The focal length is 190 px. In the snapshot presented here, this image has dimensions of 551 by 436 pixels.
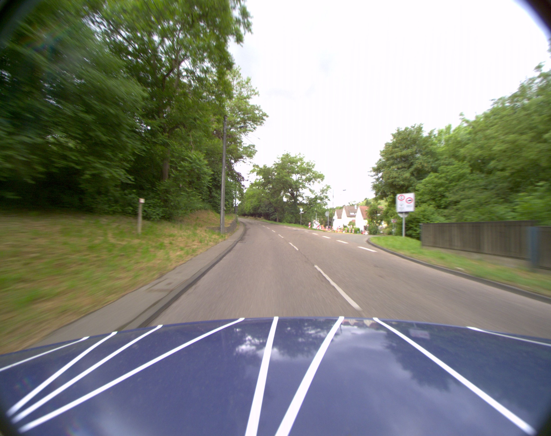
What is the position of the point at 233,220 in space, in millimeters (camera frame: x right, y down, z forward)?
(-5078, 40, 22681)

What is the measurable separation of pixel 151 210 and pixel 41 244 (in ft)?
20.5

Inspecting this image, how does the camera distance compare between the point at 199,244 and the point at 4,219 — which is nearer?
the point at 4,219

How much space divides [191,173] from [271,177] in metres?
27.2

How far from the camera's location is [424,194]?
21913mm

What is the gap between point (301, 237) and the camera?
16229 millimetres

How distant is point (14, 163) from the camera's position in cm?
522

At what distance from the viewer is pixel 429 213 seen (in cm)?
1826

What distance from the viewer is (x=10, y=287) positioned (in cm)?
357

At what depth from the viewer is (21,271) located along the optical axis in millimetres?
4136

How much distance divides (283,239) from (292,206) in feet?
106

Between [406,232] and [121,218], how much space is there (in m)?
24.7

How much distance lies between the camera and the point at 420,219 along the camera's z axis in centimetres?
1896

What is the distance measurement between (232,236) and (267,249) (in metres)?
6.95

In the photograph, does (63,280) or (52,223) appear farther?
(52,223)

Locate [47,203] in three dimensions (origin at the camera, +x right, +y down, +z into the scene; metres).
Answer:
(-10.08, -0.73, 8.51)

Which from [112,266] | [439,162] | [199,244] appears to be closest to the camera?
[112,266]

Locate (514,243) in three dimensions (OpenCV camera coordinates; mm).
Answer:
(6193, 599, 5029)

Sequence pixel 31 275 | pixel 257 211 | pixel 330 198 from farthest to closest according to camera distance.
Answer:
pixel 257 211 > pixel 330 198 > pixel 31 275

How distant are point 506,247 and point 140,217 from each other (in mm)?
14998

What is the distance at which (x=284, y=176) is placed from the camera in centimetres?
3509

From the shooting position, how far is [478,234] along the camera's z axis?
6.00m
